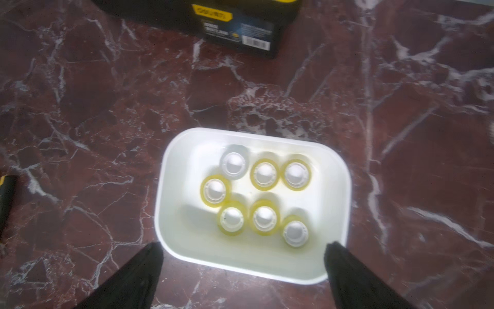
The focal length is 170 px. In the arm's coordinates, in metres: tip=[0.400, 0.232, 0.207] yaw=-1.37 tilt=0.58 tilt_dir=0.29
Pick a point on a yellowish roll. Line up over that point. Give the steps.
Yellowish roll: pixel (215, 186)
Where the gripper would land: (250, 198)
Error right in the image ≈ -0.061 m
Error up in the image ≈ 0.018 m
Image right, in the arm's axes = (cos(yaw), sin(yaw)) = (cos(-1.37), sin(-1.37)) = (0.199, -0.980)
Image up, in the arm's axes = (-sin(yaw), cos(yaw)) = (0.980, 0.199)
Move = error right × image right + error up × image up = -0.061 × (0.199, -0.980) + 0.018 × (0.980, 0.199) = (0.006, 0.063) m
New position = tip + move = (0.400, 0.232) + (0.006, 0.063) = (0.406, 0.295) m
Distance to move = √(0.006² + 0.063²) = 0.063 m
Already lined up (within 0.02 m)? 0.063 ≥ 0.02, so no
